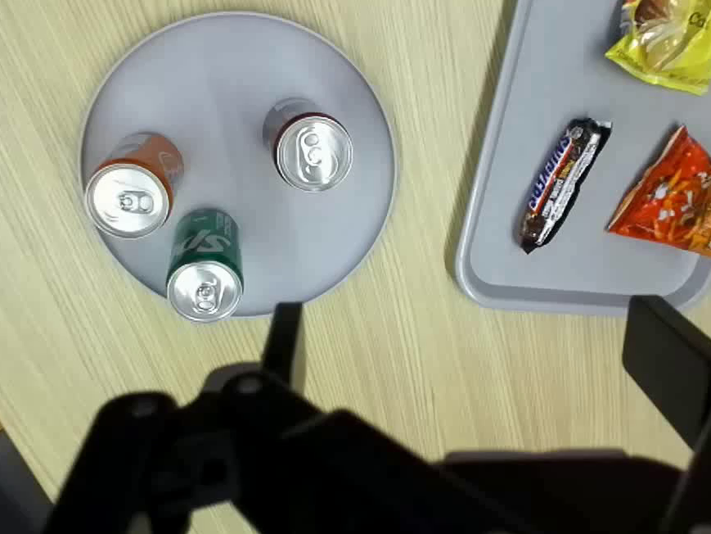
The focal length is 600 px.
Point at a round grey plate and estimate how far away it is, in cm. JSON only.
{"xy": [233, 74], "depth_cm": 48.6}
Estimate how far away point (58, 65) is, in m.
0.462
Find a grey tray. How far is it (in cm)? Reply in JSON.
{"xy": [561, 277], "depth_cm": 62.4}
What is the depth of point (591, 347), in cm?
67.0
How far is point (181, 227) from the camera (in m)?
0.506
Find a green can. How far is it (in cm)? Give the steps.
Position in the image: (206, 246)
Edges: (171, 265), (240, 265)
Size in the image = 240 - 171 = 69 px
Physical size ≈ 5.0 cm
Depth = focal length * physical size / size in the image = 600 * 5.0 / 69 = 43.5 cm
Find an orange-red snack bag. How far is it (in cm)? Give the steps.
Position in the image: (681, 201)
Edges: (671, 245), (697, 142)
Size in the image = sqrt((697 - 671)^2 + (245 - 142)^2) = 106 px
Physical size ≈ 9.9 cm
Depth = focal length * physical size / size in the image = 600 * 9.9 / 106 = 56.0 cm
